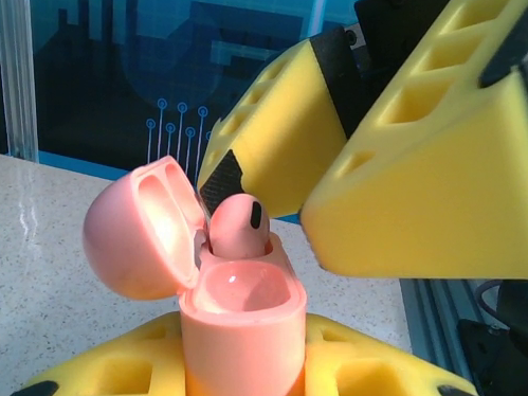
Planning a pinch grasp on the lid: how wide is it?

It's about 0.020 m across.

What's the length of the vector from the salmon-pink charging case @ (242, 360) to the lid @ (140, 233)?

Estimated: 0.024 m.

